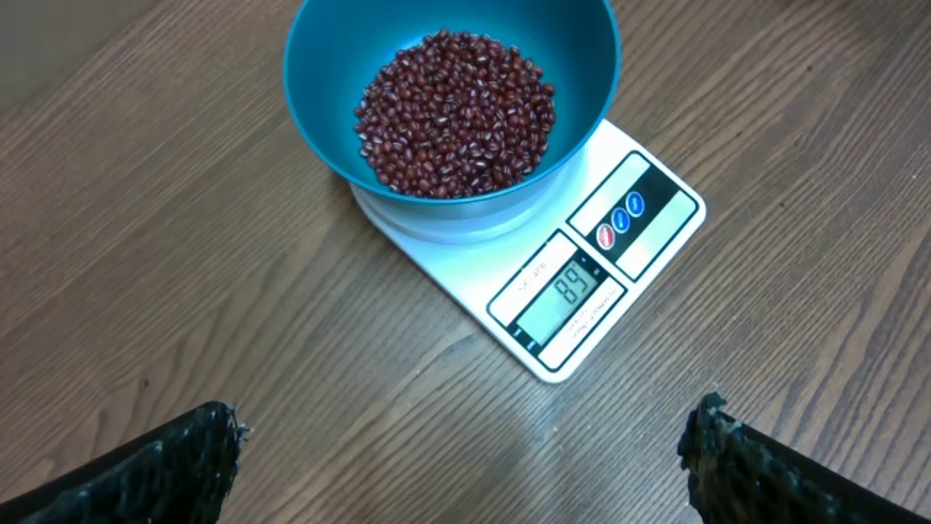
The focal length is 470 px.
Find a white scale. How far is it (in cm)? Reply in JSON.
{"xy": [547, 264], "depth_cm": 28.1}
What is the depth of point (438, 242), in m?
0.280
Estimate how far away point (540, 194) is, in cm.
27.3
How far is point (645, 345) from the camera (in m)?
0.285
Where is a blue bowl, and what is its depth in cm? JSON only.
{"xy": [346, 37], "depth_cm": 27.6}
